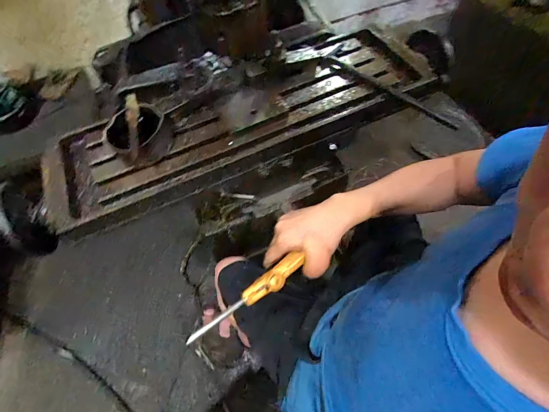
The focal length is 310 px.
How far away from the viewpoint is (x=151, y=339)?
1275 mm

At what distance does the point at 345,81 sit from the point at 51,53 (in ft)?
5.01

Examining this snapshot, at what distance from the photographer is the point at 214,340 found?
103.9 cm

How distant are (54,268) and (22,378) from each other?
0.43m

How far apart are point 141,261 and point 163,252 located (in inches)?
4.04

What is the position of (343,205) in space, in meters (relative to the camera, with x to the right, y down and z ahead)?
(0.094, 0.000, 0.418)

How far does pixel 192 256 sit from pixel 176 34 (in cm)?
91.4

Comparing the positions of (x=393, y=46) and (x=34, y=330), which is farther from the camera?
(x=34, y=330)

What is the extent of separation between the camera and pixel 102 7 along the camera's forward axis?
1399 millimetres

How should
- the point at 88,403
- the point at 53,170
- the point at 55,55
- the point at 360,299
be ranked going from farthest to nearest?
the point at 55,55, the point at 88,403, the point at 53,170, the point at 360,299

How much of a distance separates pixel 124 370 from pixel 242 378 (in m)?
0.51

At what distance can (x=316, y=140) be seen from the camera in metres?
0.65

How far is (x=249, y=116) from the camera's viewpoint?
0.65 meters

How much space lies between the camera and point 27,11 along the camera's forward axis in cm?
137.3

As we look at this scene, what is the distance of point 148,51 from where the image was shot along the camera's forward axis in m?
0.85

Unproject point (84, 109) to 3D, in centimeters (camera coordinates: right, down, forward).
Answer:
(-93.2, -47.4, 152.2)

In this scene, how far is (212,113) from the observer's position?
649 mm

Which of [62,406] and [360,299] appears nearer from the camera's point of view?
[360,299]

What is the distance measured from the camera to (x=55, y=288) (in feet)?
4.23

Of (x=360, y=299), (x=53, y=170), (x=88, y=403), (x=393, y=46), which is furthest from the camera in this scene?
(x=88, y=403)

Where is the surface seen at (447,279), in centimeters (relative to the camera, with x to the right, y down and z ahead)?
(14.3, 6.1, 25.7)

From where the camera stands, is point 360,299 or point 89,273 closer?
point 360,299

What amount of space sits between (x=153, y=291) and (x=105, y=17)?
1.29 metres
